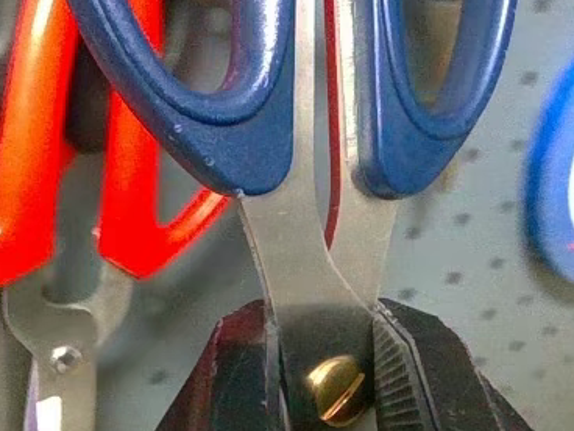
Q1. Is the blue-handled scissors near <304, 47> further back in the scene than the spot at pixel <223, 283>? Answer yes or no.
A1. no

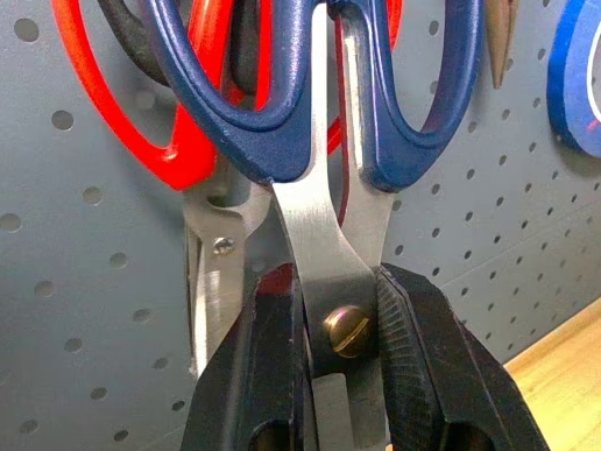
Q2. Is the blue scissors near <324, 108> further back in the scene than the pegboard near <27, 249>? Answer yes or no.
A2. no

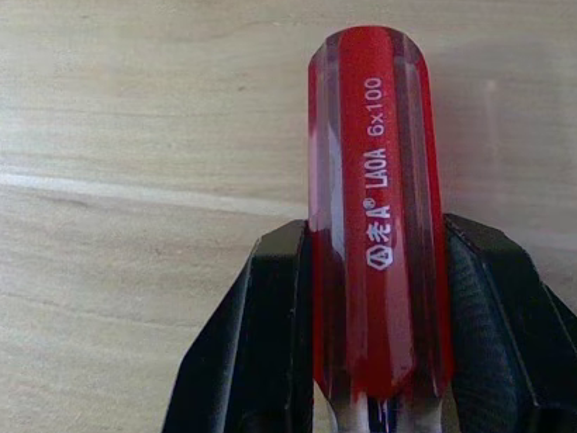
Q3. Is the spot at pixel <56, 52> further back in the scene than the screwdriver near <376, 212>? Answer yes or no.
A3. yes

